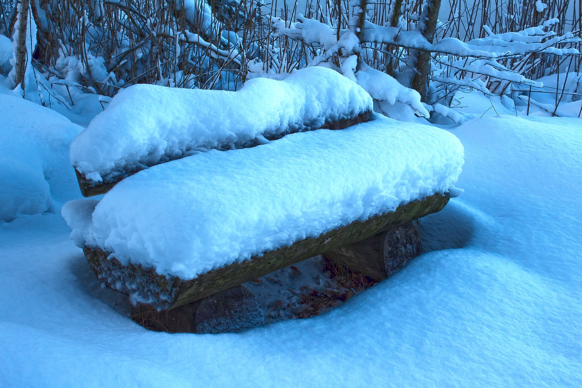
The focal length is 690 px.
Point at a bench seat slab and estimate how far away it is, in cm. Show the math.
Location: (246, 269)
Edges: (106, 284), (444, 205)
Apparent span = √((444 − 106)² + (284 − 205)²) = 347 px
Real span ≈ 124.5 cm
Distance from the camera = focal length × real span / apparent span = 690 × 124.5 / 347 = 247.6 cm
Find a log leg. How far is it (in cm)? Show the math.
Location: (205, 314)
Edges: (134, 320), (261, 309)
Apparent span = √((261 − 134)² + (320 − 309)²) = 127 px
Real span ≈ 46.9 cm
Distance from the camera = focal length × real span / apparent span = 690 × 46.9 / 127 = 254.8 cm
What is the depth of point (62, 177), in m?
3.666
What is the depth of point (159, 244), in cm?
218.1
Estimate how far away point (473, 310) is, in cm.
252.1
